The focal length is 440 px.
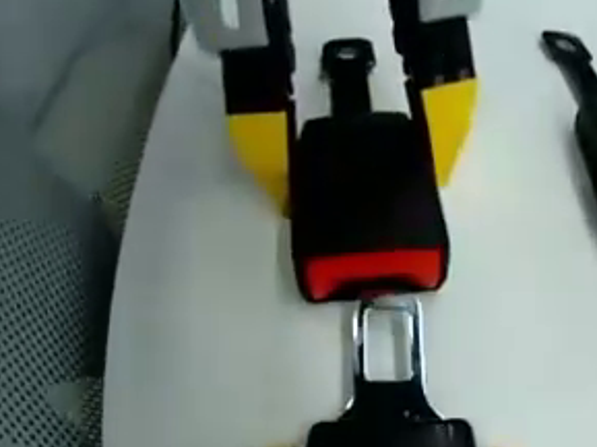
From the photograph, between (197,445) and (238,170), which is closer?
(197,445)

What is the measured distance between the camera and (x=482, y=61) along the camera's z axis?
0.215 metres

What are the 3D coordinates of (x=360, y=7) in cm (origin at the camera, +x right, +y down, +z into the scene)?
(3.5, -14.3, 26.1)

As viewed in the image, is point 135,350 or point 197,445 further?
point 135,350

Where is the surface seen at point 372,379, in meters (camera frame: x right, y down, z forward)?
(0.023, 0.050, 0.133)

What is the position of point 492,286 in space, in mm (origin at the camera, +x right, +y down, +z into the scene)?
(69, 22, 143)

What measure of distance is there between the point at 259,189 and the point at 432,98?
8.2 centimetres

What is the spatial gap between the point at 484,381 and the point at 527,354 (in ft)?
0.061

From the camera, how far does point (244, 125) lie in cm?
14.7

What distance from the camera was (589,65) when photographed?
0.198m

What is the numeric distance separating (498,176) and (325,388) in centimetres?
11.1

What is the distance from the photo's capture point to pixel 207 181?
0.631 ft

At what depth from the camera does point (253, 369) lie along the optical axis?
142 millimetres

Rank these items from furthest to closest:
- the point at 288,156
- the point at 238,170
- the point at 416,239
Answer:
the point at 238,170
the point at 288,156
the point at 416,239

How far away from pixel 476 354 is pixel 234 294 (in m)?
0.088

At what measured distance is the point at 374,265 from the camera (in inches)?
5.13

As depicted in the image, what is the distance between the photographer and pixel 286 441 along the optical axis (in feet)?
0.415

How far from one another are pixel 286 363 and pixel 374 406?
35 millimetres

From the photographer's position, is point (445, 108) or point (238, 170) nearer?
point (445, 108)

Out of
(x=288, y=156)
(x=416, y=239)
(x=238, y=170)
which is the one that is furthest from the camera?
(x=238, y=170)

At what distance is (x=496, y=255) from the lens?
15.0 centimetres

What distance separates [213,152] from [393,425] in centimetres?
14.4

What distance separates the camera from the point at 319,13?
0.262m
